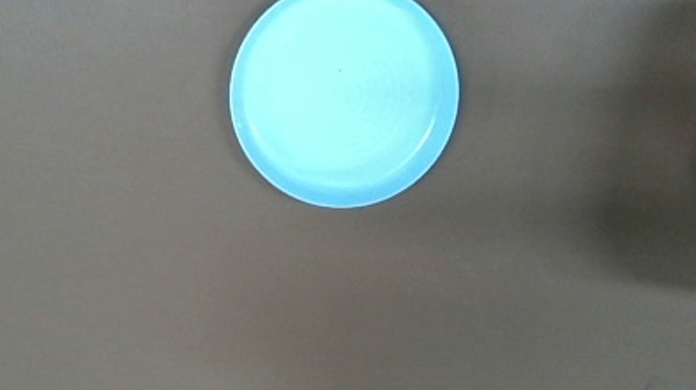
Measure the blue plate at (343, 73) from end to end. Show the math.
True size ≈ 18.5 cm
Endpoints: (263, 174), (425, 12)
Size in pixels = sqrt((425 - 263)^2 + (174 - 12)^2) = 229 px
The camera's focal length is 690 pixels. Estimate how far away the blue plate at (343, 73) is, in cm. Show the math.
Distance from the camera = focal length * true size / size in pixels = 690 * 18.5 / 229 = 55.7 cm
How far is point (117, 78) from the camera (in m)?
0.575
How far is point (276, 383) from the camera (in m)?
0.639
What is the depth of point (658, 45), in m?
0.555
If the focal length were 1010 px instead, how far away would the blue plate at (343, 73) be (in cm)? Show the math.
Distance from the camera = focal length * true size / size in pixels = 1010 * 18.5 / 229 = 81.6 cm
